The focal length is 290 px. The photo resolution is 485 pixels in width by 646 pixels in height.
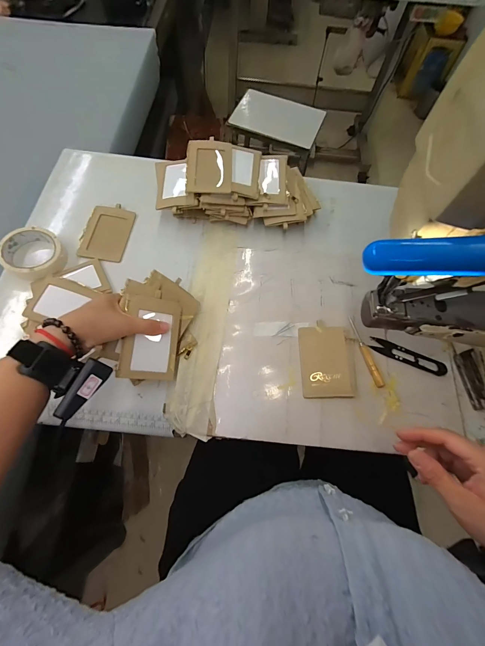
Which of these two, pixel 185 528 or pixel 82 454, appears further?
pixel 82 454

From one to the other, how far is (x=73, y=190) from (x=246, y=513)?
616 mm

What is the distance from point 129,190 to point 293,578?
2.044ft

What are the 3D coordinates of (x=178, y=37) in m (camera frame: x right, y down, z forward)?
(-0.243, -1.088, 1.122)

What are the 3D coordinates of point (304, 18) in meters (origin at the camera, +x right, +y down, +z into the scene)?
(0.421, -2.085, 2.012)

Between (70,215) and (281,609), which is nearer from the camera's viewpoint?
(281,609)

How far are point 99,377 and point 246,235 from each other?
0.349m

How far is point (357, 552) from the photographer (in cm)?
25.3

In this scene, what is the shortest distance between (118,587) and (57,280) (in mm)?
1003

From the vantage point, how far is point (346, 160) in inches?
60.62

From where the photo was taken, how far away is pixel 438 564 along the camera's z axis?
0.248 metres

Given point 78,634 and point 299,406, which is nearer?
point 78,634

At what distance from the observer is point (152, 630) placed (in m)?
0.197

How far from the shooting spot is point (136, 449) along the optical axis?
96.4 cm

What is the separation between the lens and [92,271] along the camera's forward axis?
1.605ft

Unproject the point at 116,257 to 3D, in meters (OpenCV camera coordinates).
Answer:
(-0.216, -0.112, 0.505)

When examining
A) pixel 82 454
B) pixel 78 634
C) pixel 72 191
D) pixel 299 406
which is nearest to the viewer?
pixel 78 634

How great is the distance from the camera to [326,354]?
1.494 feet

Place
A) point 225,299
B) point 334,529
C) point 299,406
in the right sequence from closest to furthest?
point 334,529, point 299,406, point 225,299

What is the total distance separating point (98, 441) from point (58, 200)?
574 mm

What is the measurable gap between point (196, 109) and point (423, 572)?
1730mm

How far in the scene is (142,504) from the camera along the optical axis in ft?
3.141

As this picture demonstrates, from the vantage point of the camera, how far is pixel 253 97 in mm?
1108
